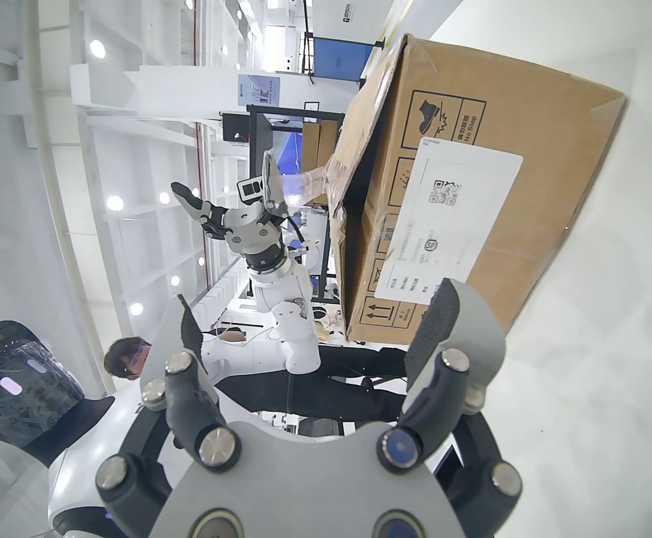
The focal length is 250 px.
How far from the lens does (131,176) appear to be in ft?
13.87

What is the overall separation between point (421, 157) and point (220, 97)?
494.7 centimetres

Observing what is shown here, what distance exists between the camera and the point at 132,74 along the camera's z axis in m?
3.72

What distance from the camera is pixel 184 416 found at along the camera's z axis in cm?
6.4

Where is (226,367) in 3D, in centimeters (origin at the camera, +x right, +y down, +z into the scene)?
(-24.3, 24.6, 61.3)

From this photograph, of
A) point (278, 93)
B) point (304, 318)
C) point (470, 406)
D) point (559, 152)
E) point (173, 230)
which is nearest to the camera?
point (470, 406)

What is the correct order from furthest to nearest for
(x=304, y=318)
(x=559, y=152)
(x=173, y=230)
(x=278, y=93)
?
(x=173, y=230), (x=278, y=93), (x=304, y=318), (x=559, y=152)

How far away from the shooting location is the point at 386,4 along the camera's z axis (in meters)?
2.42

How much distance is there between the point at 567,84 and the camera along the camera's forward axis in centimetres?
14.8

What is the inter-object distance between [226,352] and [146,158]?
18.101 ft

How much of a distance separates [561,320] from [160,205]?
5.94m

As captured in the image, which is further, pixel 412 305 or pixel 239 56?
pixel 239 56

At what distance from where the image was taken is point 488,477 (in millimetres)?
62

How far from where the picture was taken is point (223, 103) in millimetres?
3919

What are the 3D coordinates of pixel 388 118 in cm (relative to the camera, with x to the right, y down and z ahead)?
(4.6, -10.6, 17.1)

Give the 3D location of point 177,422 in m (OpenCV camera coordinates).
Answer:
(-0.039, 0.040, 0.063)

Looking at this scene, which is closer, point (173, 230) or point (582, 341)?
point (582, 341)

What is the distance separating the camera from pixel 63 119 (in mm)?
3319

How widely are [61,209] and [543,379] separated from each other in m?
5.41

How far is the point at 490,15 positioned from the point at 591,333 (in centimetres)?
40.3

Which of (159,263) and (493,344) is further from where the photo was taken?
(159,263)

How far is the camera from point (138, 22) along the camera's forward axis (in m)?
3.62

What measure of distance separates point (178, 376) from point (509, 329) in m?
0.30
